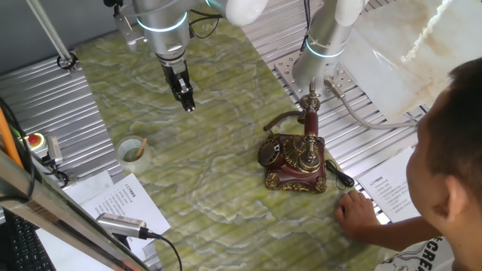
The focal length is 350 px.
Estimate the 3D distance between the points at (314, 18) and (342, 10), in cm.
13.0
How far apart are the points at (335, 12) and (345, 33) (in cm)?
10.2
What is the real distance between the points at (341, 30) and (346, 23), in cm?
2.5
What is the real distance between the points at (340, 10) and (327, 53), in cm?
18.0
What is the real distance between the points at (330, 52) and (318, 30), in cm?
8.6
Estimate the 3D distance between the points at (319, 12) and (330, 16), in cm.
4.7
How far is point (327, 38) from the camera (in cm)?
102.3
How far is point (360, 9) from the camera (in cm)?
94.7
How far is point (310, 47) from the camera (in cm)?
109.3
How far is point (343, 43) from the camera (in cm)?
105.4
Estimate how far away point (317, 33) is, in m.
1.030
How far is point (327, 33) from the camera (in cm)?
100.7
